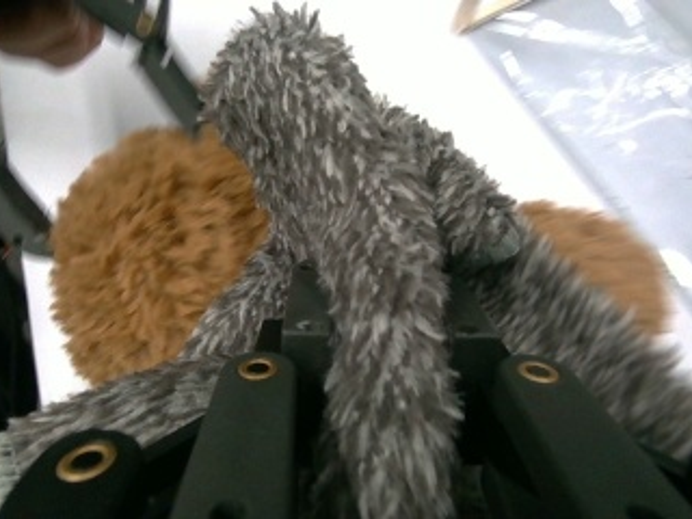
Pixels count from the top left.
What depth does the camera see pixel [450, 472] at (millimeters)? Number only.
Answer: 62
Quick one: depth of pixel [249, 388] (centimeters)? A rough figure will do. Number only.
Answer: 7
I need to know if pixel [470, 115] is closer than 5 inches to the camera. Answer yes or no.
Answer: No.
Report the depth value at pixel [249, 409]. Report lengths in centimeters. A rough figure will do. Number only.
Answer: 6
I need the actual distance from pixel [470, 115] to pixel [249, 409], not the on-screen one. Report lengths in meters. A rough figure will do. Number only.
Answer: 0.25
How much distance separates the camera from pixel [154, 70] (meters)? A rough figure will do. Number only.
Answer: 0.15
